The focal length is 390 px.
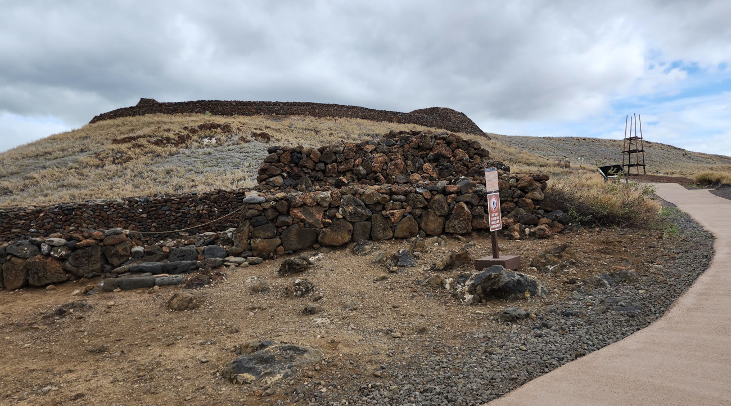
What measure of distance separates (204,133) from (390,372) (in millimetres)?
24183

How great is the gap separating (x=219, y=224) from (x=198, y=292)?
5.99 metres

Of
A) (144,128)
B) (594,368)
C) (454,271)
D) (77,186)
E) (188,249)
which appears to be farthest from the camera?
(144,128)

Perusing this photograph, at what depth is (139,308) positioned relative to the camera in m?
5.95

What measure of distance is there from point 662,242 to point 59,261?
1104cm

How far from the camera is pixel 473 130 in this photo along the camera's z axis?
38469 mm

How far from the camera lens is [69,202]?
44.1ft

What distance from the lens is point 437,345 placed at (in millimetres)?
3904

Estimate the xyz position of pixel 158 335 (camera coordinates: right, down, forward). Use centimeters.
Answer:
(-260, 166, 495)

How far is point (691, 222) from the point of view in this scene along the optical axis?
897cm

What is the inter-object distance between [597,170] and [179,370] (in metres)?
25.3

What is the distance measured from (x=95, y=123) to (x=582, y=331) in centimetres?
3660

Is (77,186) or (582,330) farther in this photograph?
(77,186)

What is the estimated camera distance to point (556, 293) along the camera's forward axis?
495cm

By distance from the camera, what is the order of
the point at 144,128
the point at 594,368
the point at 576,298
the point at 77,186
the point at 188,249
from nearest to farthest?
1. the point at 594,368
2. the point at 576,298
3. the point at 188,249
4. the point at 77,186
5. the point at 144,128

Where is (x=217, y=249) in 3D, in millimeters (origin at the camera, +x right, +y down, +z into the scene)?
(-3050, 961, 8109)

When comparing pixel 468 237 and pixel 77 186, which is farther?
pixel 77 186

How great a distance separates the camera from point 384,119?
3572 cm

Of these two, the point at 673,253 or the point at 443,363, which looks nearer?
the point at 443,363

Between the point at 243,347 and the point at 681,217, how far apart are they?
10.9 metres

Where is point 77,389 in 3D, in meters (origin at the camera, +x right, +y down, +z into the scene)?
(-2.67, 1.73, 3.65)

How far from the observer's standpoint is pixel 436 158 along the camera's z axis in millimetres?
11852

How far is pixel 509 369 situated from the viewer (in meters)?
3.29
